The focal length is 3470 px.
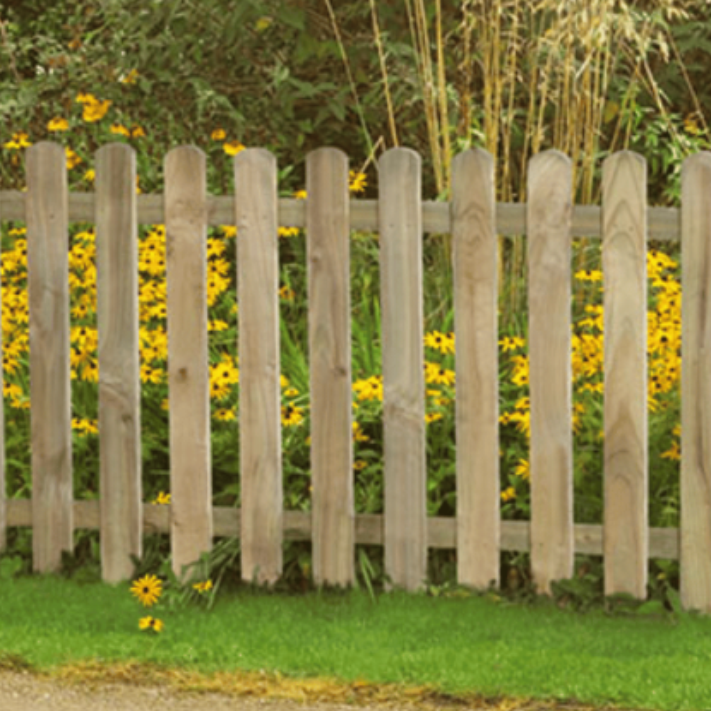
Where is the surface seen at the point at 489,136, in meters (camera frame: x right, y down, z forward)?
(0.43, -0.70, 11.05)

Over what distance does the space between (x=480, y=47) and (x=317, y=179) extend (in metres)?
2.66

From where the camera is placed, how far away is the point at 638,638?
8.86 metres

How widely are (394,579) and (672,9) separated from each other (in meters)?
2.63

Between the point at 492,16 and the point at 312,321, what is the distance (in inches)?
99.8

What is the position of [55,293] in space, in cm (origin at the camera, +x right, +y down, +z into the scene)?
(-84, -17, 971)

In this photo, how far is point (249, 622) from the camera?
9100 millimetres

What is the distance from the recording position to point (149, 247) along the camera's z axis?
36.2 ft

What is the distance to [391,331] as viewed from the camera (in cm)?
933

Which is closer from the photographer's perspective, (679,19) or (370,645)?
(370,645)

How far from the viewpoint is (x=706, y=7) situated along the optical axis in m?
14.1

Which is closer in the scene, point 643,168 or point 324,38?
point 643,168

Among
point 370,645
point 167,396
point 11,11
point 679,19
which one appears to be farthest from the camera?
point 11,11

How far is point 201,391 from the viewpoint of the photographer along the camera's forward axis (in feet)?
31.2

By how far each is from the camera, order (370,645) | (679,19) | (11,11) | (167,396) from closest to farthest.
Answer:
(370,645) < (167,396) < (679,19) < (11,11)

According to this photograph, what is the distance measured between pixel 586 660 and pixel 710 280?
1114 mm

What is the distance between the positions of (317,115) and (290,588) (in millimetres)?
4670

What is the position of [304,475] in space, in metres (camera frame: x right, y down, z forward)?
(-0.15, 0.34, 9.95)

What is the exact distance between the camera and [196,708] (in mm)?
8257

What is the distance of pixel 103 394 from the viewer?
9.65 meters

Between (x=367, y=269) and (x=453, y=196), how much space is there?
8.86 ft

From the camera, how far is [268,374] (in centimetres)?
945
